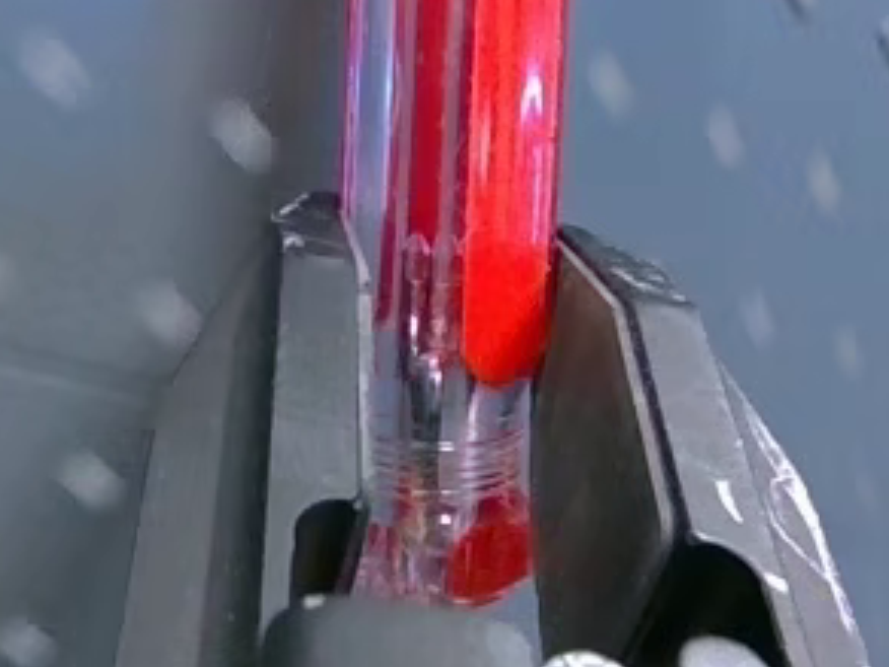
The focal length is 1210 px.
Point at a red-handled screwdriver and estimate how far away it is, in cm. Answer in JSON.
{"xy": [442, 68], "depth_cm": 10.9}
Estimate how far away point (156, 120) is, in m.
0.14
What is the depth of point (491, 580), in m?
0.12
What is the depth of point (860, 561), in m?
0.21
